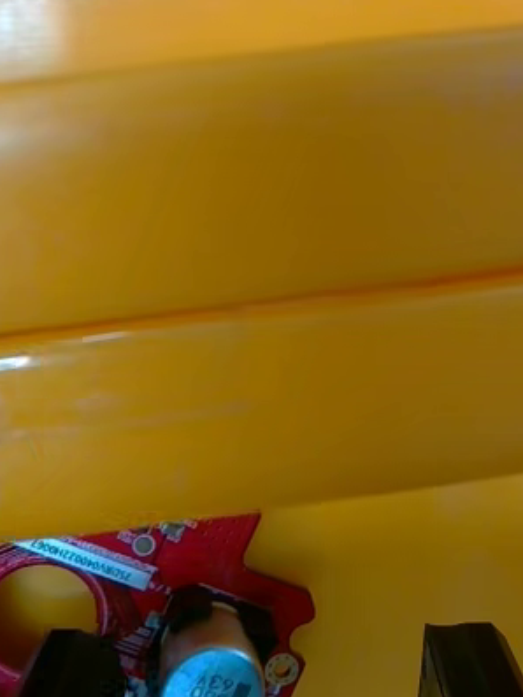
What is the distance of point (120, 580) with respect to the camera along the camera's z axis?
0.117m

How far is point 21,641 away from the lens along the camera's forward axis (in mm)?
119

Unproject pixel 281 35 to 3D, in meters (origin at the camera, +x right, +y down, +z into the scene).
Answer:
(0.003, -0.046, 0.099)

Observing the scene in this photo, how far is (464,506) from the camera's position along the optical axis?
0.405 ft

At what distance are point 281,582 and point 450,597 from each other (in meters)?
0.032

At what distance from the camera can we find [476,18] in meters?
0.100

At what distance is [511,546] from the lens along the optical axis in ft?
0.416

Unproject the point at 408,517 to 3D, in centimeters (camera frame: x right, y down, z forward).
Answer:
(2.6, 3.0, 12.3)

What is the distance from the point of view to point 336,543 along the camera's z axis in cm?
12.3

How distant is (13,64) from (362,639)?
0.114 metres

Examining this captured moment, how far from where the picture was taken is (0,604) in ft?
0.384

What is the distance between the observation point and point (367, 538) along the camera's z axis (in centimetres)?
12.4

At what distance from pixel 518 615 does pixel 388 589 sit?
27 mm
